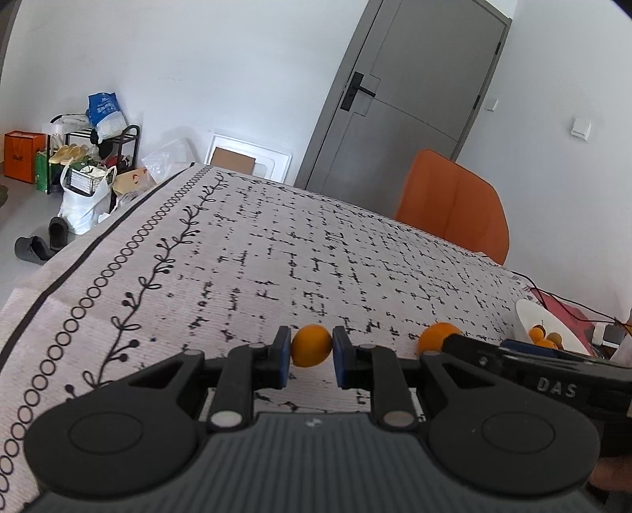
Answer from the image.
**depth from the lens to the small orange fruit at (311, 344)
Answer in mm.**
That's 129 mm.

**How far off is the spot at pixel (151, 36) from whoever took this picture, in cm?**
Somewhere near 109.0 cm.

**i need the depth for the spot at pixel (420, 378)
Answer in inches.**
The spot at pixel (420, 378) sits about 3.6 in away.

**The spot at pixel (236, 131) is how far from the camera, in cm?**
The spot at pixel (236, 131) sits about 148.1 cm away.

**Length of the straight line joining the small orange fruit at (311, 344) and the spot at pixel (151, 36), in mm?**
I get 1884 mm.

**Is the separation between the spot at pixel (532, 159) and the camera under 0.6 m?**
no

